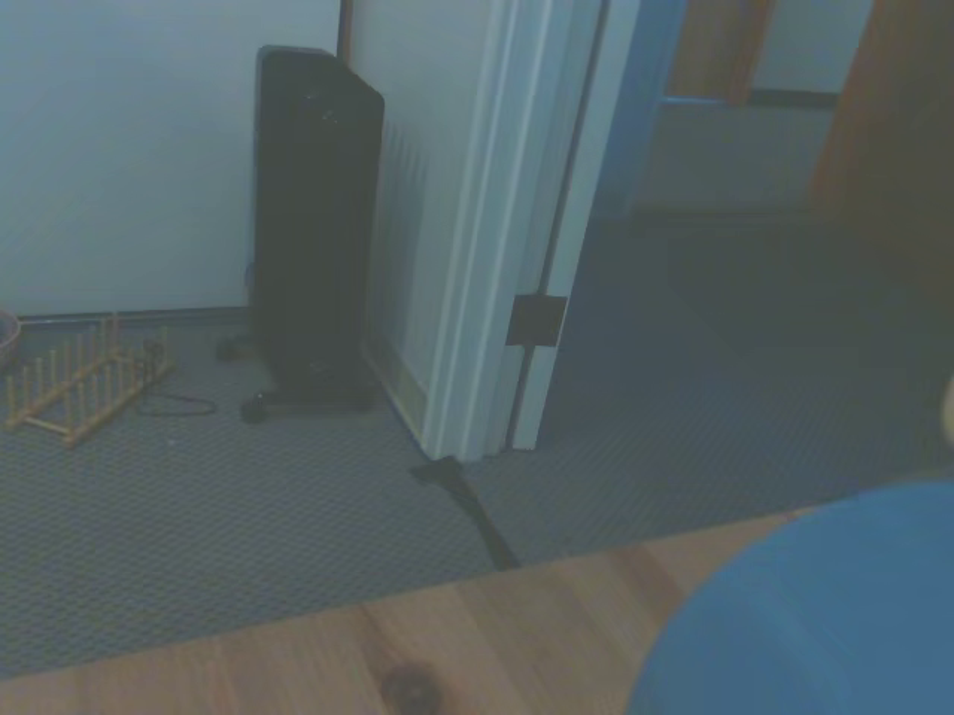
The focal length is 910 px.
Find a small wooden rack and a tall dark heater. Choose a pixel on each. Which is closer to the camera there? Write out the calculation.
Small wooden rack: pixel (87, 379), depth ≈ 189.9 cm
Tall dark heater: pixel (319, 118), depth ≈ 160.3 cm
Depths: 160.3 < 189.9
Answer: tall dark heater
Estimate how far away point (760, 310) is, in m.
2.780
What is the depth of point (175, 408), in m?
1.849
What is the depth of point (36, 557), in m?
1.443
